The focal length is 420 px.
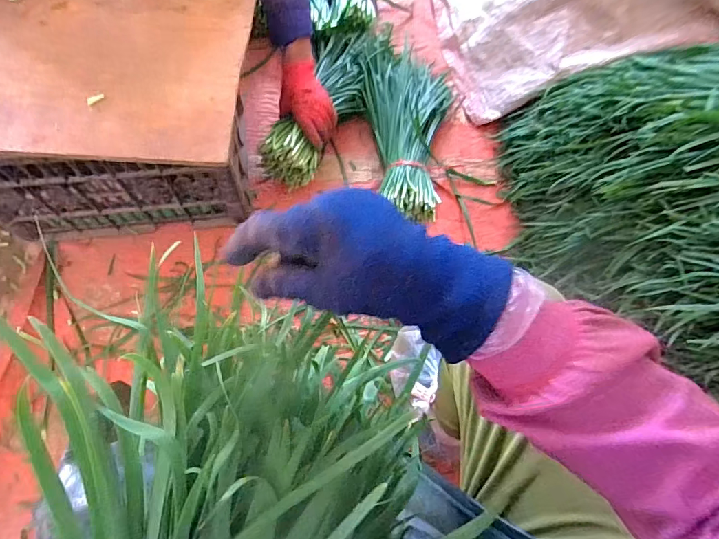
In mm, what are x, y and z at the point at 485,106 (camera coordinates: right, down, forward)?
(263, -350, 923)

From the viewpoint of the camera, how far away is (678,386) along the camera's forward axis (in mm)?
230

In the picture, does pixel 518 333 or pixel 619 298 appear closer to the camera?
pixel 518 333

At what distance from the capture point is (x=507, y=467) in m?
0.372

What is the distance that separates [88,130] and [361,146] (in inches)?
20.73

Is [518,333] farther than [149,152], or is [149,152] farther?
[149,152]

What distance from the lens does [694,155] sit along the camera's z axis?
61.3 cm

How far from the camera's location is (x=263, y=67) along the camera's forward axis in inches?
35.79

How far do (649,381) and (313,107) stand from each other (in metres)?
0.678

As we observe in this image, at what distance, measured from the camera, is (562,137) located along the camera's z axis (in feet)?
2.560

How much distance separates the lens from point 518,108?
0.879 meters

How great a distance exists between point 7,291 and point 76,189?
277mm

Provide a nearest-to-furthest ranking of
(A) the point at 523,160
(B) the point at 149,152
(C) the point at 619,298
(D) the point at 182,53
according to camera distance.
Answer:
(B) the point at 149,152 → (D) the point at 182,53 → (C) the point at 619,298 → (A) the point at 523,160

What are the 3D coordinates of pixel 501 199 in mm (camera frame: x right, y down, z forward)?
(279, -140, 870)

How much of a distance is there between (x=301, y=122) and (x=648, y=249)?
0.586 m

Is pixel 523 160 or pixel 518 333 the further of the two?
pixel 523 160

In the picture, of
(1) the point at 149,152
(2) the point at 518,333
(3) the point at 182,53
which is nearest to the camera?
(2) the point at 518,333

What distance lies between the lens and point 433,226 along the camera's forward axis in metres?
0.860

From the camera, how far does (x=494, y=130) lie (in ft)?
3.002

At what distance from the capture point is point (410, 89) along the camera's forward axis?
87.6 centimetres

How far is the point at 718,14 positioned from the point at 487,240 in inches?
20.64

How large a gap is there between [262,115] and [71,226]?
0.455 metres

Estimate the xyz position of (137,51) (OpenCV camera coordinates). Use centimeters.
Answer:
(-33.4, -32.7, 59.1)
